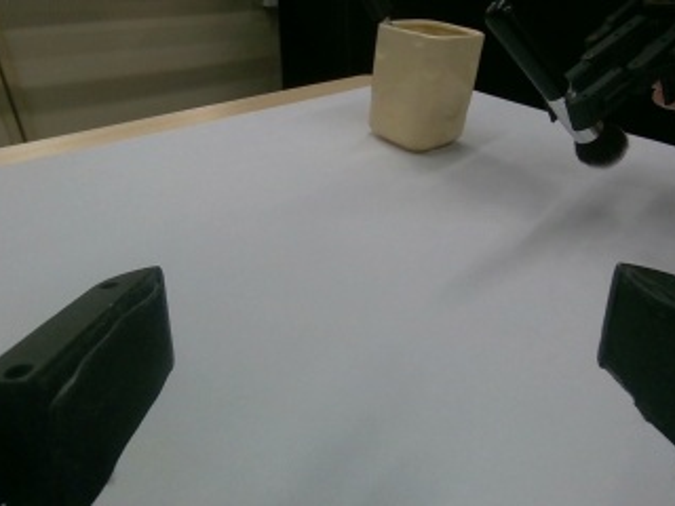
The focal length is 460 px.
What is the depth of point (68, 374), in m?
0.06
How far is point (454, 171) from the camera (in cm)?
43.0
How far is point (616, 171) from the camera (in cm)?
45.6
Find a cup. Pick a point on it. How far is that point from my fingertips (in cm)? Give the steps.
Where the fingertips would meet: at (379, 283), depth ≈ 11.4 cm
Cup: at (427, 51), depth ≈ 39.9 cm
Ahead = object depth - fingertip depth = 39.9 - 11.4 = 28.5 cm
Right of the fingertips ≈ 6.6 cm
Down from the fingertips ≈ -18.4 cm
Distance = √(ahead² + right² + down²) = √(28.5² + 6.6² + (-18.4)²) = 34.6 cm
